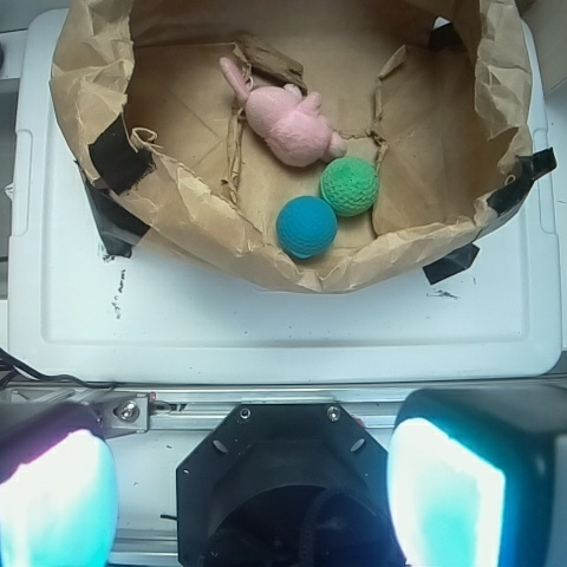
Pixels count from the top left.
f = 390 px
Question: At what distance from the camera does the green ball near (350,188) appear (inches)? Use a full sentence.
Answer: Seen from the camera, the green ball near (350,188) lies at a depth of 9.9 in.

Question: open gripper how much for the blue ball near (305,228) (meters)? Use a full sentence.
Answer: The width of the blue ball near (305,228) is 0.040 m.

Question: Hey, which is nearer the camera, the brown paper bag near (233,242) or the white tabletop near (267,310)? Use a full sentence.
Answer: For the brown paper bag near (233,242) versus the white tabletop near (267,310), closer to the camera is the brown paper bag.

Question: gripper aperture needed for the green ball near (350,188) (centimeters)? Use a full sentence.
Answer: The span of the green ball near (350,188) from edge to edge is 3.9 cm.

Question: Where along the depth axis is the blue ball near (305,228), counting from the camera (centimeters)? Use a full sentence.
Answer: The blue ball near (305,228) has a depth from the camera of 25.4 cm.

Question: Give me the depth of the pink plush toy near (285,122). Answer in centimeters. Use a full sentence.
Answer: The camera is separated from the pink plush toy near (285,122) by 25.4 cm.

